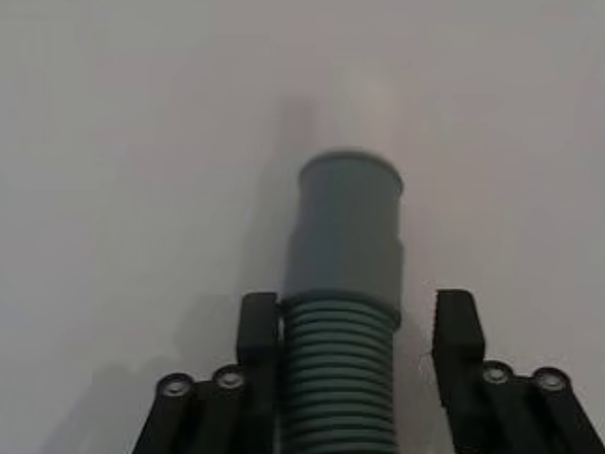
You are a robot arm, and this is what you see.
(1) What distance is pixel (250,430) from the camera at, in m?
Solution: 0.141 metres.
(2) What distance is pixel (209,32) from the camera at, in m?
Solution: 0.211 metres.
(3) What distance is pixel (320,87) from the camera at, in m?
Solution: 0.204 metres.
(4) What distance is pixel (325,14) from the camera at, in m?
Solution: 0.215 metres.
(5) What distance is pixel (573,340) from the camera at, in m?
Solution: 0.171 metres.
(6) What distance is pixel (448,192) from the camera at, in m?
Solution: 0.187 metres.
